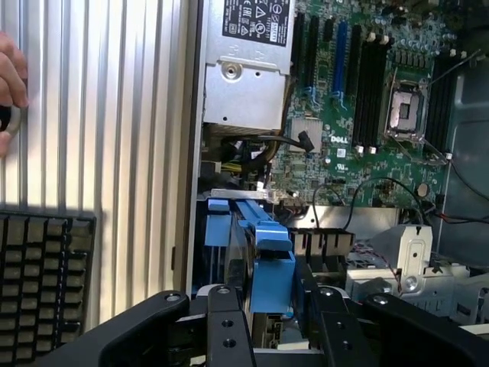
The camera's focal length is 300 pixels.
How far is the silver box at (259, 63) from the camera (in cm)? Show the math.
Real size: about 6.6 cm
Endpoints: (205, 60), (289, 65)
Size in pixels = sqrt((289 - 205)^2 + (65 - 60)^2) = 84 px
Distance = focal length * real size / size in pixels = 300 * 6.6 / 84 = 23.6 cm
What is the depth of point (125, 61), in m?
0.365
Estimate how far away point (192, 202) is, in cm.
22.8
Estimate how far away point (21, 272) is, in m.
0.333
